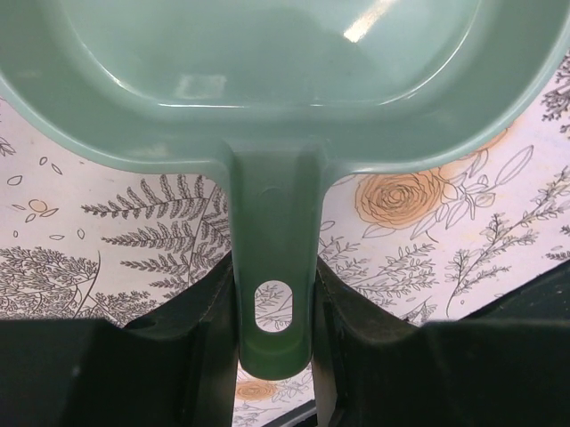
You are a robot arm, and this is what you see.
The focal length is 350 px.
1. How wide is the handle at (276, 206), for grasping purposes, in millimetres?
25 mm
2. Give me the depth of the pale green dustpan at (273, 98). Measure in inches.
5 in
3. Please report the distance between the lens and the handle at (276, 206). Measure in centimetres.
10 cm
